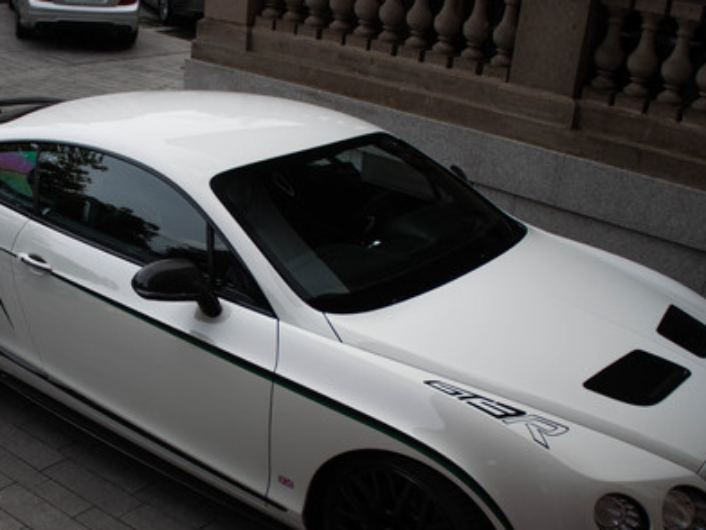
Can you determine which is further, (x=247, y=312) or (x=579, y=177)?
(x=579, y=177)

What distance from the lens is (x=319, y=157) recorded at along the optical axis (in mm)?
4582

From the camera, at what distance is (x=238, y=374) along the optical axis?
387 cm

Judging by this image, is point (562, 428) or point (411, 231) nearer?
point (562, 428)

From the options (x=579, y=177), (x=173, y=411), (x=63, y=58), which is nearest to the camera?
(x=173, y=411)

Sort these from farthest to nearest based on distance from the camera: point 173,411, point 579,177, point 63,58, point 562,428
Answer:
point 63,58, point 579,177, point 173,411, point 562,428

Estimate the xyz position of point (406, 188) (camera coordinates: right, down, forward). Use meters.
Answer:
(0.25, -0.36, 4.75)

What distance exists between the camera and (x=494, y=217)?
16.2 feet

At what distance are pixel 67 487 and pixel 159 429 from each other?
0.70 metres

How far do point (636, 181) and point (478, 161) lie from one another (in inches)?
47.4

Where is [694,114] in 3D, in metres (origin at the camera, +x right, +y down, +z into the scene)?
(2.19, -0.97, 6.71)

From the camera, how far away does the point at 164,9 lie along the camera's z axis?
1724 centimetres

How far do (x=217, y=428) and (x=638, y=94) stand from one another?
4189mm

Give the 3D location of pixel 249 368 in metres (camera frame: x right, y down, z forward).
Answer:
(-0.40, 0.40, 3.83)

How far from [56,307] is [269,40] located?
4779 mm

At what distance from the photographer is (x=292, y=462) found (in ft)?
12.6

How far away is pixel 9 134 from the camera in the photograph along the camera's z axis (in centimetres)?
494

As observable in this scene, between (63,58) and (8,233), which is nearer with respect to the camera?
(8,233)

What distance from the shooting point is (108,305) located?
4.26 m

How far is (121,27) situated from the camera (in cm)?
1449

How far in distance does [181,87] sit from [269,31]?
3801 millimetres

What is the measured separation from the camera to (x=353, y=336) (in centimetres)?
376

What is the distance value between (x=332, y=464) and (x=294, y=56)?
546 centimetres
